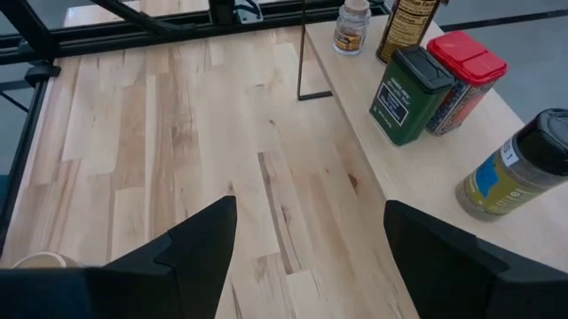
Input: What's the planar correction from the current tool axis to the dark green tin seen at <417, 82>? Tell me briefly.
Output: Translate 10.4 centimetres right and 3.3 centimetres up.
Input: Up-down offset from the TCP line to the red-topped tin seen at <470, 61>, per the wrist camera? Tell me briefly.
Output: Jog 5.0 centimetres up.
Input: Robot self-check: advance 9 centimetres in gripper direction; still short of the dark green tin seen at <417, 82>? Answer yes or no.
Output: Yes.
